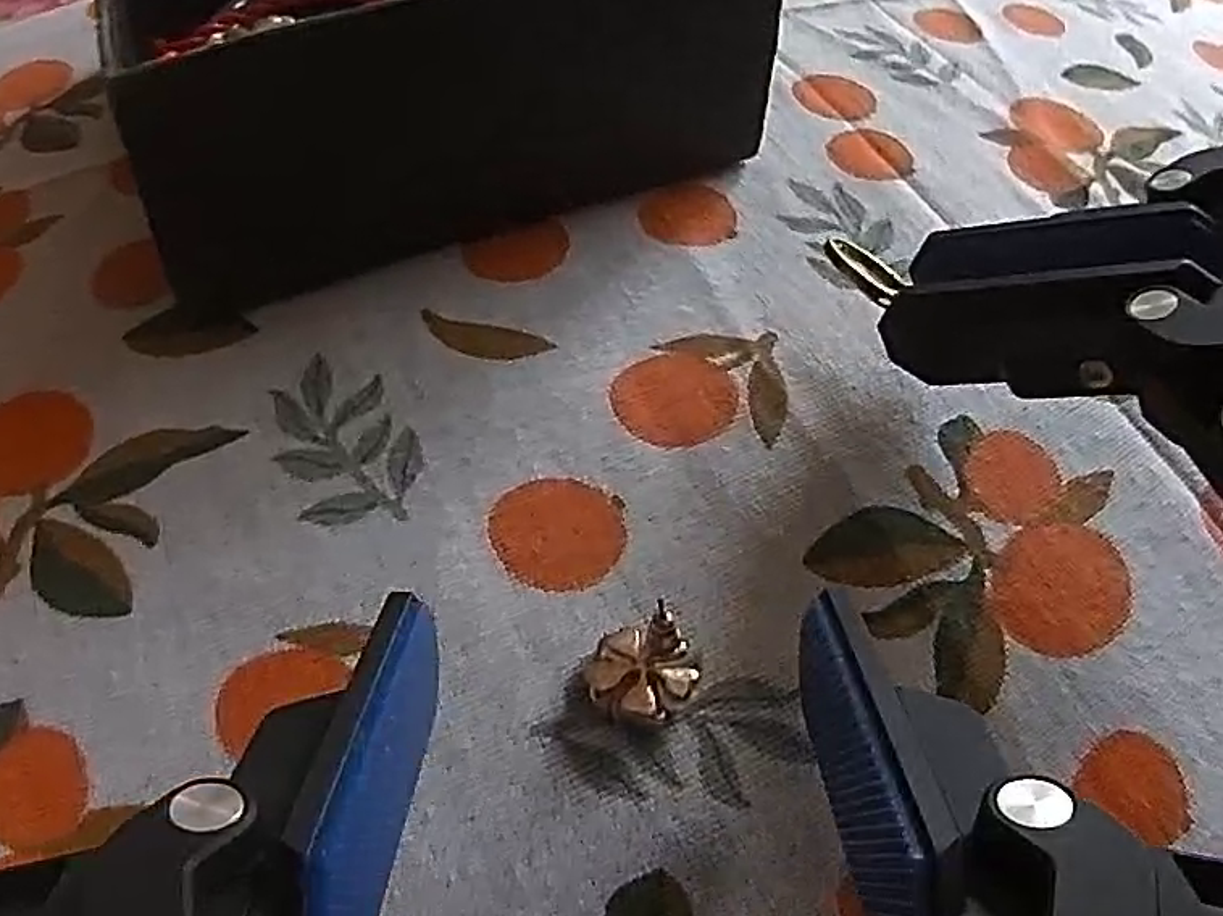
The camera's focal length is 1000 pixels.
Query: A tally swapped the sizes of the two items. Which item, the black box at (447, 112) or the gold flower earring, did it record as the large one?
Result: the gold flower earring
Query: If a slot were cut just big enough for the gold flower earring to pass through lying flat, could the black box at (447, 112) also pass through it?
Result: no
